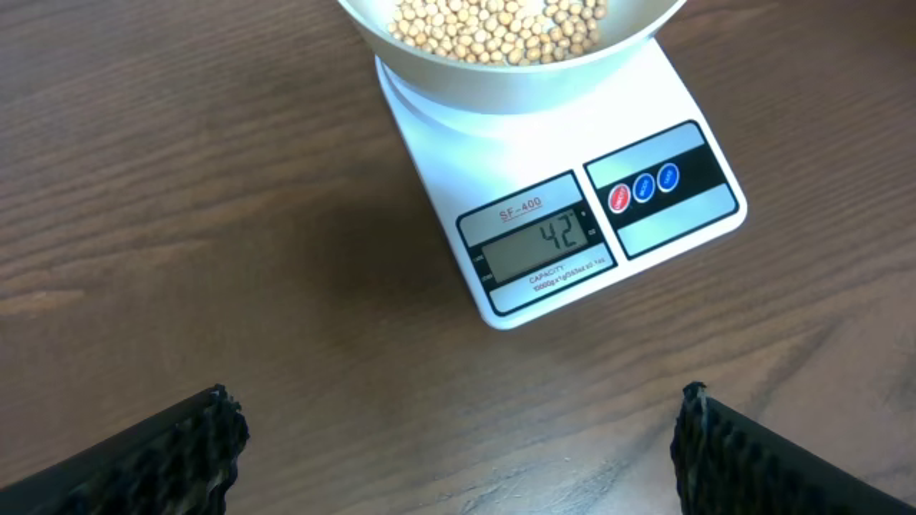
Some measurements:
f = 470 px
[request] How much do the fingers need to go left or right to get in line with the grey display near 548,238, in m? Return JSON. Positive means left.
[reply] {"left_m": -0.045}
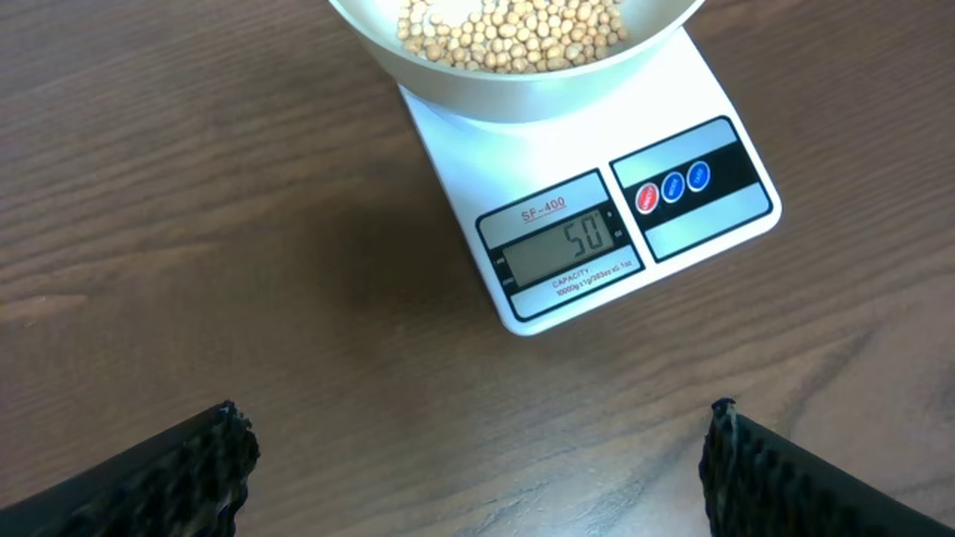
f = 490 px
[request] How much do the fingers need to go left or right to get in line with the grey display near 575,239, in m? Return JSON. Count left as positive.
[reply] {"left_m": -0.046}
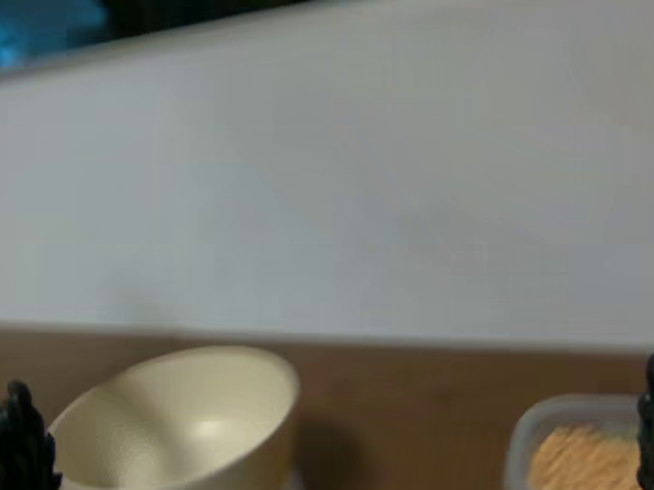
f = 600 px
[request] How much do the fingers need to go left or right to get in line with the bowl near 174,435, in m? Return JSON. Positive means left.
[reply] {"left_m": 0.120}
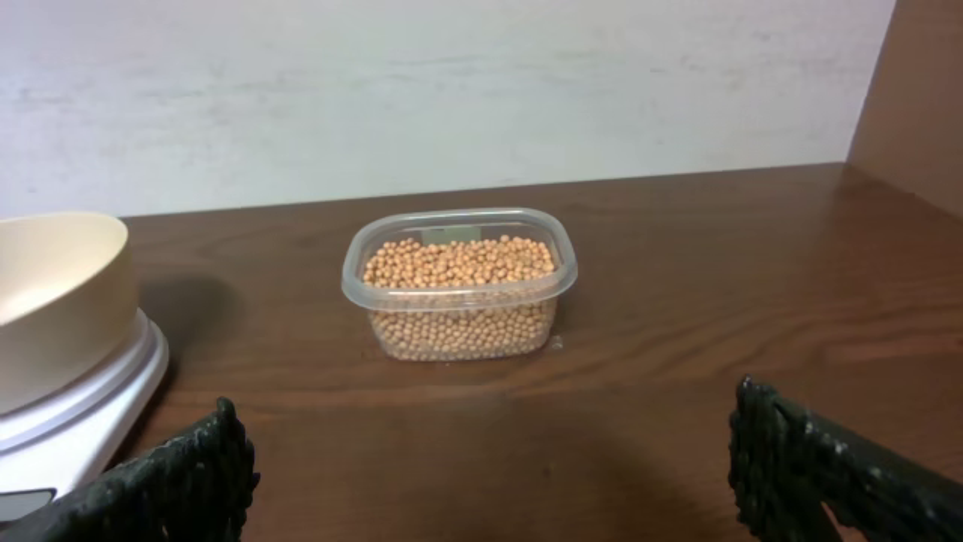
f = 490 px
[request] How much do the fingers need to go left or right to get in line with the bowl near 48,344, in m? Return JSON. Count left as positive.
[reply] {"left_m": 0.233}
